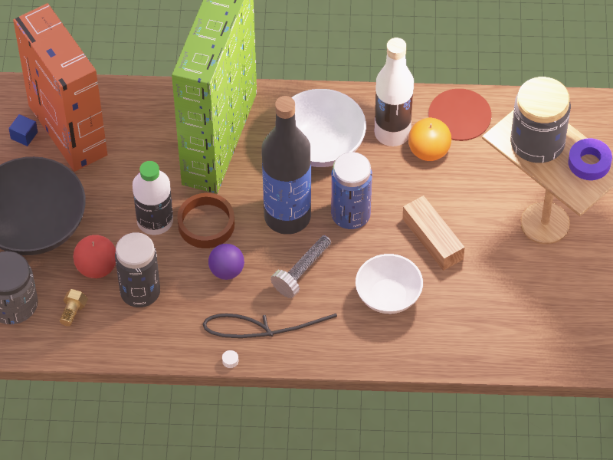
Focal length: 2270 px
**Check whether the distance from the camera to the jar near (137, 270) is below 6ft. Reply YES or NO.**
NO.

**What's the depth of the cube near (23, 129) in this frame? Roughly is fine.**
12ft.

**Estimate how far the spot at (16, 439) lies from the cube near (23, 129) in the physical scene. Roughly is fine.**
3ft.

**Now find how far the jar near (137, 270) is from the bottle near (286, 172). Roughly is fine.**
1ft.

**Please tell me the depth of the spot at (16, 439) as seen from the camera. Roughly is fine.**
14ft.

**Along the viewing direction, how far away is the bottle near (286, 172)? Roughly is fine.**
11ft.

